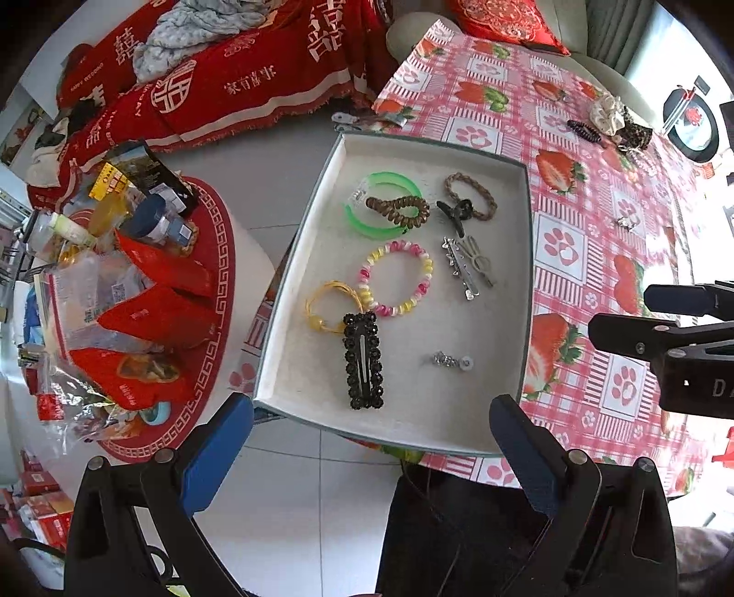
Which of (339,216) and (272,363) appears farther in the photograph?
(339,216)

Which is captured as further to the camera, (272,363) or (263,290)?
(263,290)

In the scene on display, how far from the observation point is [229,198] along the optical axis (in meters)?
0.946

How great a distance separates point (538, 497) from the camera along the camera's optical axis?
64 mm

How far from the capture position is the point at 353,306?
25.0cm

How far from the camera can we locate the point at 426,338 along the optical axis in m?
0.240

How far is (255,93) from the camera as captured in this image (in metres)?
0.777

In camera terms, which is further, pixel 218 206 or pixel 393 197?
pixel 218 206

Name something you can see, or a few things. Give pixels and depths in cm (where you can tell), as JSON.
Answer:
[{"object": "black beaded clip", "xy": [362, 361], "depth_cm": 22.7}, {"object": "grey tray", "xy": [525, 274], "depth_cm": 22.8}, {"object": "green bangle", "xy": [370, 230]}, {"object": "pink-and-yellow bead bracelet", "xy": [396, 278]}, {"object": "small silver earring", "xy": [451, 361], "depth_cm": 23.2}]

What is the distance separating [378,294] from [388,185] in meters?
0.122

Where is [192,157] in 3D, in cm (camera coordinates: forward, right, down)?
(102.7, -86.8, -76.7)

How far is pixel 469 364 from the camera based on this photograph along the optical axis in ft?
0.752

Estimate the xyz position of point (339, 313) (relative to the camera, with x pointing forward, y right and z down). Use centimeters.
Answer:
(25.0, -2.7, -0.1)

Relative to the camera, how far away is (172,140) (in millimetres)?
911

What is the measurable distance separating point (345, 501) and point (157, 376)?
636 millimetres

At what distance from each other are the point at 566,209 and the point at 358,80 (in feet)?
2.930

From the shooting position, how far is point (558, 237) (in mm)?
257
